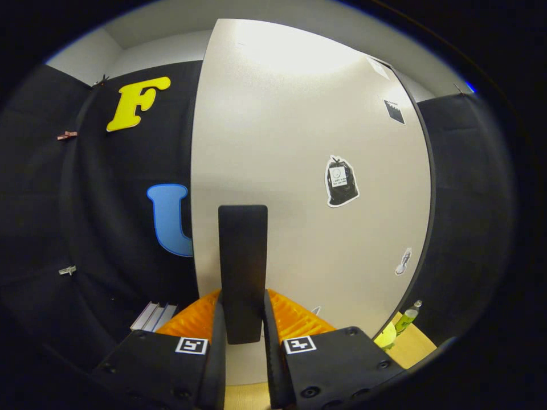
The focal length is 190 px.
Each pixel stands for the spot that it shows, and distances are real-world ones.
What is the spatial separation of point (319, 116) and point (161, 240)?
62.6cm

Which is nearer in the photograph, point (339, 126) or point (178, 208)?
point (339, 126)

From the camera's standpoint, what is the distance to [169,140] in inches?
20.97

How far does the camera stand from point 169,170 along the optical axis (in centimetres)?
54.2

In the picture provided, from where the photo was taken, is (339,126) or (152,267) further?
(152,267)

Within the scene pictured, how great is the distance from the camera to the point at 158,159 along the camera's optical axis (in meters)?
0.528

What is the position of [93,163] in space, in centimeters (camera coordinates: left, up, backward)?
(67.0, 19.7, -44.1)

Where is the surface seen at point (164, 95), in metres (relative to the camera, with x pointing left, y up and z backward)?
(0.395, 0.498, -0.507)

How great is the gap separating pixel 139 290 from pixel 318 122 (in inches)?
32.33

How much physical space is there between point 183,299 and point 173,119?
0.790 metres

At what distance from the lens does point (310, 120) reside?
175mm

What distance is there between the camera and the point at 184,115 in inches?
21.19

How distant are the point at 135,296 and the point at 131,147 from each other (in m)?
0.679

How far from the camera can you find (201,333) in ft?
0.255

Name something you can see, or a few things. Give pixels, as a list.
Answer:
- shoe cabinet door [305,171]
- dark bag-shaped sticker [341,181]
- dark upright handle [243,273]

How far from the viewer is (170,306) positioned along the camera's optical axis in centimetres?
34.4

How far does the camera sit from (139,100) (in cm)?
47.8
